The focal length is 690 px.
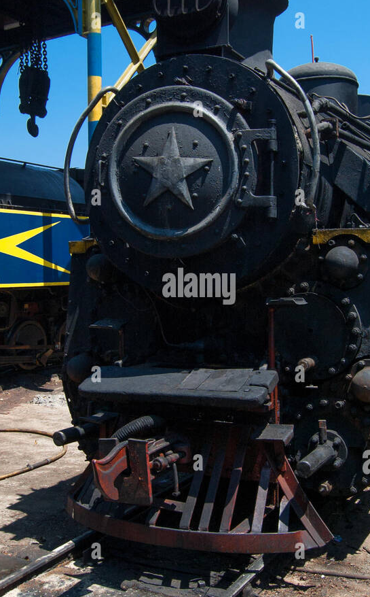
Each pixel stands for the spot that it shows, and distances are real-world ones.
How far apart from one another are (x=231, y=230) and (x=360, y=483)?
176cm

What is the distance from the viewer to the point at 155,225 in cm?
432

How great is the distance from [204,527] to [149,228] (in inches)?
71.2

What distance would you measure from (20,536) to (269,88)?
3.49m

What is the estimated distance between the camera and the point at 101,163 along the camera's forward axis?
466 cm

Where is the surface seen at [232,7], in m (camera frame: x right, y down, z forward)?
(0.32, -1.93, 4.65)

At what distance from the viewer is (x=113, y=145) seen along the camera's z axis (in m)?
4.56

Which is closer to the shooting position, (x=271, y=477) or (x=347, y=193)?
(x=271, y=477)

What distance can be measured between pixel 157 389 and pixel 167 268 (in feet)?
2.74

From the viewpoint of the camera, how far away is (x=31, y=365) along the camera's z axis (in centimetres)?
1159

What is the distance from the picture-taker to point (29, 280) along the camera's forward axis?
10.7 metres

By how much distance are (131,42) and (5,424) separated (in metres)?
6.58

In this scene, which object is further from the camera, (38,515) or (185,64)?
(38,515)

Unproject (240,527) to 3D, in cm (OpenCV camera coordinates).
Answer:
(32, 132, 393)

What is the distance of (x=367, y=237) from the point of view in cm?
436

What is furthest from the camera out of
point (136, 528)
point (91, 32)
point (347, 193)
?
point (91, 32)

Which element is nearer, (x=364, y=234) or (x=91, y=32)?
(x=364, y=234)

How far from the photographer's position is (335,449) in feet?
13.8

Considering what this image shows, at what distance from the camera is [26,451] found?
23.8 feet

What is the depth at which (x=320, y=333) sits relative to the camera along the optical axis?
441 centimetres

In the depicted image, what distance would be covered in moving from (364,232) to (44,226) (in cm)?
748

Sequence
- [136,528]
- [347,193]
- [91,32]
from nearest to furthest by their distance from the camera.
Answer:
1. [136,528]
2. [347,193]
3. [91,32]

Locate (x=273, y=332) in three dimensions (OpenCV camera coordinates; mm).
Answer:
(572, 221, 4422)
